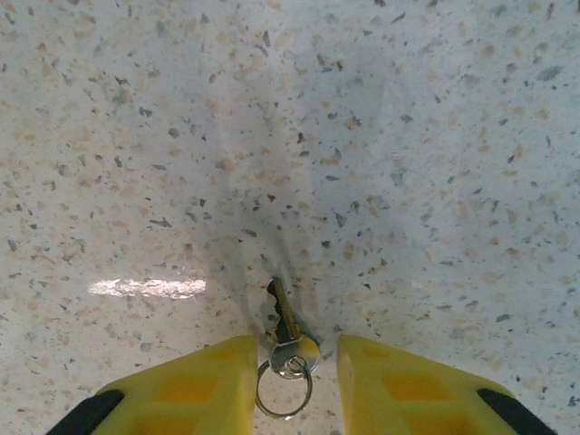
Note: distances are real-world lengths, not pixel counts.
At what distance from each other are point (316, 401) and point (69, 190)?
8.8 cm

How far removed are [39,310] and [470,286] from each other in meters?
0.118

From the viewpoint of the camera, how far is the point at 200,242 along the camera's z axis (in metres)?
0.090

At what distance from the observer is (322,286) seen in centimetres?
9.2

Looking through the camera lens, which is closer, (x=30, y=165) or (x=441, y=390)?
(x=441, y=390)

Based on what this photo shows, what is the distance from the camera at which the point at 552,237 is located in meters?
0.085

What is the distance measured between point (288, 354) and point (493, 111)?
0.251 ft

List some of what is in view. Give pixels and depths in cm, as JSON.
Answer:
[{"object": "key", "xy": [283, 317], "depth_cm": 9.3}, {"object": "table", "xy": [408, 136], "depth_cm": 8.0}]

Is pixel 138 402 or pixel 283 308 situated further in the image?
pixel 283 308

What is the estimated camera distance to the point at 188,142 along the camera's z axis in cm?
8.3

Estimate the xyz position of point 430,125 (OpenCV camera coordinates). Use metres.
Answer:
(0.031, -0.021, 0.079)

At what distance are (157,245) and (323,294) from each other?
0.147 ft

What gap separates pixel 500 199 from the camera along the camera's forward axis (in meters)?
0.083

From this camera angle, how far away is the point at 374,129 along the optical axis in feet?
0.261

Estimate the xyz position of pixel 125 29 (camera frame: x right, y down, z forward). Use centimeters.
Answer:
(-3.6, -4.2, 7.6)

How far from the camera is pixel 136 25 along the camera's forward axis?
0.076 metres

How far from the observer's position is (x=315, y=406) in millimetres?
104

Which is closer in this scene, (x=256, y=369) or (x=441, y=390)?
(x=441, y=390)
